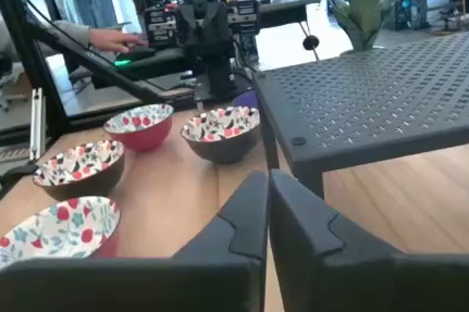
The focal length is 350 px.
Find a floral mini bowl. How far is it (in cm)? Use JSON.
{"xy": [88, 160], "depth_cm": 52.0}
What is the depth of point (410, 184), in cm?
39.1
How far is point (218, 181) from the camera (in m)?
0.47
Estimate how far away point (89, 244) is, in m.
0.35
